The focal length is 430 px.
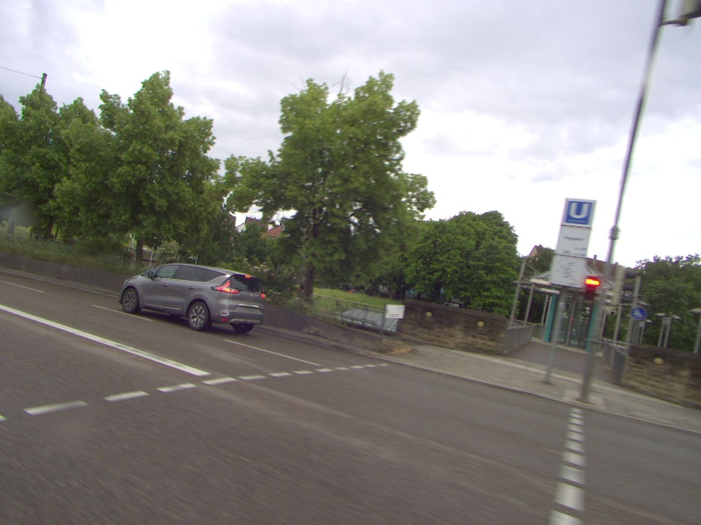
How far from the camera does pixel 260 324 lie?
35.3 ft

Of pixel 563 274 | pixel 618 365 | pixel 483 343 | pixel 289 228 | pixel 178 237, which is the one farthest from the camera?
pixel 178 237

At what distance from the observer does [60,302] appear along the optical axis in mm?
12354

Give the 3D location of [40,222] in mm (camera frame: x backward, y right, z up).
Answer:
(-24914, -18533, 2323)

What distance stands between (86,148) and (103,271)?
5242 mm

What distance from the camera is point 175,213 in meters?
19.8

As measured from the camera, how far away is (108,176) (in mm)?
18826

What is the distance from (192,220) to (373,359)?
14454 millimetres

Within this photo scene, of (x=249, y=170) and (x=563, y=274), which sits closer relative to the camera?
(x=563, y=274)

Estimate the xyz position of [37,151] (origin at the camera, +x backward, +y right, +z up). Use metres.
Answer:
(-22.53, -16.90, 5.78)

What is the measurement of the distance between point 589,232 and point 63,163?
84.6 ft

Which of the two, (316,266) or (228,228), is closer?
(316,266)

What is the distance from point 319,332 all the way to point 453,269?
58993mm

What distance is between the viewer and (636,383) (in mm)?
14090

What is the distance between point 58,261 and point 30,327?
1666 cm

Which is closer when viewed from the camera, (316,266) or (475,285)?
(316,266)

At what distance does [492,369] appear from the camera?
12.7 meters

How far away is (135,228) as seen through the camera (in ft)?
65.5

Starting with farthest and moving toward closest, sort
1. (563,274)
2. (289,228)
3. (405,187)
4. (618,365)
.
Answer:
(618,365), (289,228), (405,187), (563,274)

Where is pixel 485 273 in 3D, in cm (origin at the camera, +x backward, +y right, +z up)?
(-7244, 2210, -181)

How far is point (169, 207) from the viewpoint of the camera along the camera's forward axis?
63.1 ft

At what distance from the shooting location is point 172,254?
17677 millimetres

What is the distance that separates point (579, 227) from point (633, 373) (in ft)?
19.4
